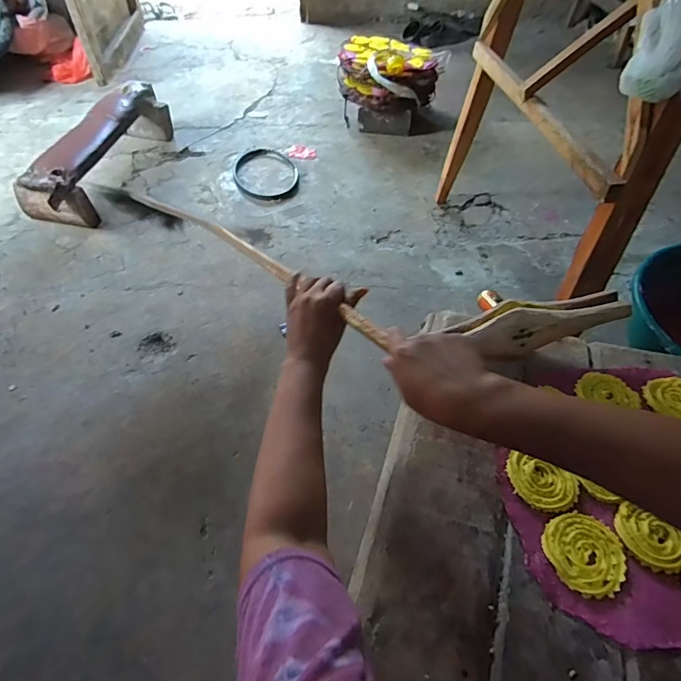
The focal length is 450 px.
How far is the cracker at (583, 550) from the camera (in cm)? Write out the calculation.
Edges: (583, 514), (583, 597)
Actual span ~ 8.6 cm
Span in the image = 597 - 514 = 83 px
Depth = focal length * actual span / span in the image = 450 * 8.6 / 83 = 46.6 cm
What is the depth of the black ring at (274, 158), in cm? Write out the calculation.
Edges: (232, 175), (299, 175)
Actual span ~ 22.4 cm
Span in the image = 299 - 232 = 67 px
Depth = focal length * actual span / span in the image = 450 * 22.4 / 67 = 150.4 cm
